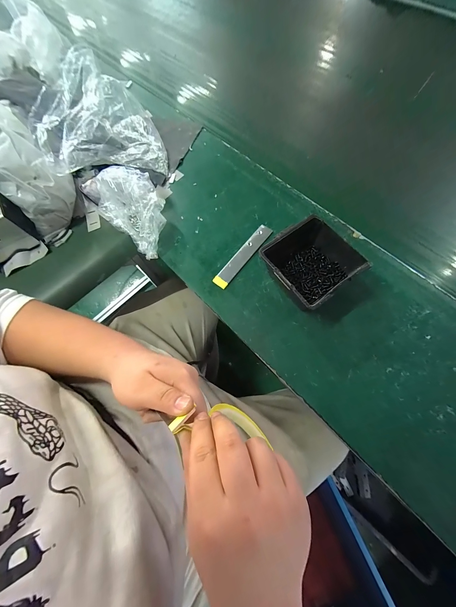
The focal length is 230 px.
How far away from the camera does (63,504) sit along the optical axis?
6.98 inches

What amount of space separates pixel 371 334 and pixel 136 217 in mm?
465

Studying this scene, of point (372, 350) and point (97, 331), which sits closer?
point (97, 331)

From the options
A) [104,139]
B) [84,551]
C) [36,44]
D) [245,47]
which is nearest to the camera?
[84,551]

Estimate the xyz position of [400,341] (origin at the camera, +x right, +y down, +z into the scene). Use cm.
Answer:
(26.0, 5.8, 34.2)

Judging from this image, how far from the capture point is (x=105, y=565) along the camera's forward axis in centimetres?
17.1

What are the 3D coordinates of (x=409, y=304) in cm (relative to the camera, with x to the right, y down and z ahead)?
(28.8, 0.2, 36.0)

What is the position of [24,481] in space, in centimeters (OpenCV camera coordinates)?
(-15.2, 13.3, 17.0)

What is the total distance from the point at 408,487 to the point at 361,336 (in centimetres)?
19.2

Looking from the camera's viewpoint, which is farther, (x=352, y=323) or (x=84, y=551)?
(x=352, y=323)

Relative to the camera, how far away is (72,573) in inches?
6.10

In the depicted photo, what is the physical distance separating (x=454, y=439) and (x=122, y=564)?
397mm

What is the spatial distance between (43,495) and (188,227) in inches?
15.84

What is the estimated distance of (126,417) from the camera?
291 millimetres

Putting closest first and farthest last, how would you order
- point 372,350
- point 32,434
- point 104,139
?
point 32,434
point 372,350
point 104,139

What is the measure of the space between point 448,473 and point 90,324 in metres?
0.498

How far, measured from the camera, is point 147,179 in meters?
0.400

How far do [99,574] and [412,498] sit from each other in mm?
343

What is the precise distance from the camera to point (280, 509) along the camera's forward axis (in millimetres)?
148

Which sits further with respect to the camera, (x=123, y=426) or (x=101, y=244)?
(x=101, y=244)

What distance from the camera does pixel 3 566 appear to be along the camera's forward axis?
0.140m

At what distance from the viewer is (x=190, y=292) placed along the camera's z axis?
1.896 feet

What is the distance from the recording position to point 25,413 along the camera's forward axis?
0.658 feet
